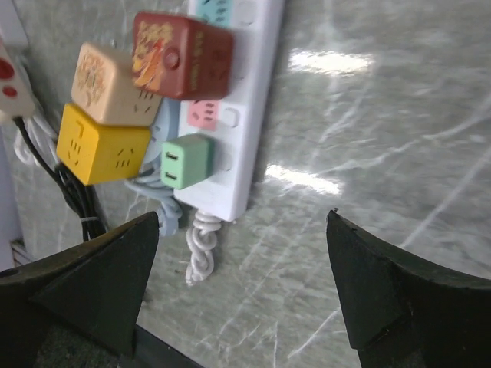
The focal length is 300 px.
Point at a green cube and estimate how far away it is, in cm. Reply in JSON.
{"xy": [188, 153], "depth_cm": 25.0}
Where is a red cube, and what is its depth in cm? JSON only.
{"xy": [181, 53], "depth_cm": 20.5}
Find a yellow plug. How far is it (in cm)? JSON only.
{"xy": [101, 153], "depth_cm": 27.6}
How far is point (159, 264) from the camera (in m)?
0.426
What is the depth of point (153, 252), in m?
0.143
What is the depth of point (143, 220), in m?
0.132
